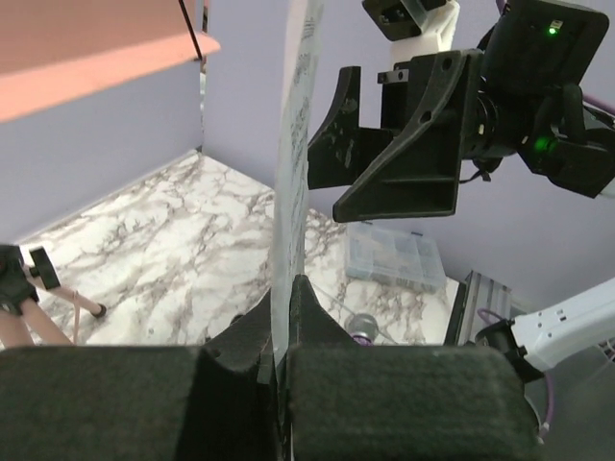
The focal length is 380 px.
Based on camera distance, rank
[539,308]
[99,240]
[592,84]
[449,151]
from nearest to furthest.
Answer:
[449,151] → [592,84] → [99,240] → [539,308]

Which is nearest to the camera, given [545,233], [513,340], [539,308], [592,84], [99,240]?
[513,340]

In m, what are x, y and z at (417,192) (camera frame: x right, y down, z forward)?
(0.071, -0.028, 0.249)

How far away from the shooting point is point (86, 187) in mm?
732

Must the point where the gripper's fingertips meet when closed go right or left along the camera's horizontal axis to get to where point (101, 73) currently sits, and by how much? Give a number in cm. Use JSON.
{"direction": "left", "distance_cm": 11.1}

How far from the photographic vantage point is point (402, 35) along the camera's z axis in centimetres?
29.0

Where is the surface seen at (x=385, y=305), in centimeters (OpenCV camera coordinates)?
(14.3, 13.5, 71.8)

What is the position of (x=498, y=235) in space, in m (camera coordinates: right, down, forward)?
(0.388, 0.001, 0.775)

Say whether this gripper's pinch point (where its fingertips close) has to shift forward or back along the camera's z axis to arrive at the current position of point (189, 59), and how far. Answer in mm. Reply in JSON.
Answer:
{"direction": "forward", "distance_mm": 122}

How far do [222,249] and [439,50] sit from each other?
55.7 centimetres

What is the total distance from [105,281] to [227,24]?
0.578 metres

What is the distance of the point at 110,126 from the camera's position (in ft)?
2.373

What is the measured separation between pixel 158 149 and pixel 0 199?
0.340 metres

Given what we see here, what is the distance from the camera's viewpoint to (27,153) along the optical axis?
1.978ft

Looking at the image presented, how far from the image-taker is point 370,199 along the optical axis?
23.8 cm

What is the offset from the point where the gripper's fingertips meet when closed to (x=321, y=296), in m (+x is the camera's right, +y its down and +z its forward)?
(0.027, 0.094, 0.551)

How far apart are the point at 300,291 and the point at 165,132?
0.856m

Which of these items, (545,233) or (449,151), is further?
(545,233)

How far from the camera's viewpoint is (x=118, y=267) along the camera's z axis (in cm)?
64.3

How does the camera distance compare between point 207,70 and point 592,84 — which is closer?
point 592,84

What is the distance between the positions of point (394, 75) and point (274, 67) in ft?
1.882

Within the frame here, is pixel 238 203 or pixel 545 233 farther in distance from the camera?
pixel 238 203

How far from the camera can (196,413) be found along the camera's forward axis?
37 mm

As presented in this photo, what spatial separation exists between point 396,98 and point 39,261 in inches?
12.10

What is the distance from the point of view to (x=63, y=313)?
557 millimetres

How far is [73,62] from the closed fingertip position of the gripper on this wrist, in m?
0.184

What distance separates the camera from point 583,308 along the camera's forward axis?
1.526 ft
